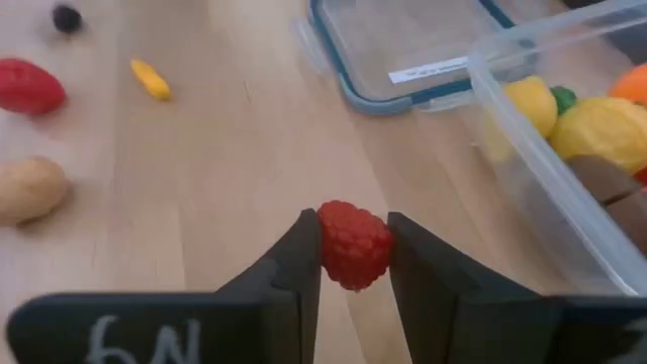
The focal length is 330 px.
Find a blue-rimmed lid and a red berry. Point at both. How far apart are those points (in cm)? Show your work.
Blue-rimmed lid: pixel (396, 41), depth ≈ 29.7 cm
Red berry: pixel (358, 242), depth ≈ 9.1 cm
Offset across the image ≈ 15.4 cm
Depth offset = 29.7 − 9.1 = 20.6 cm
Distance = √(offset across the image² + depth offset²) = √(15.4² + 20.6²) = 25.7 cm
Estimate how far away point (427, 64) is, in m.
0.281
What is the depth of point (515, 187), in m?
0.217
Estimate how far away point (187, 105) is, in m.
0.281
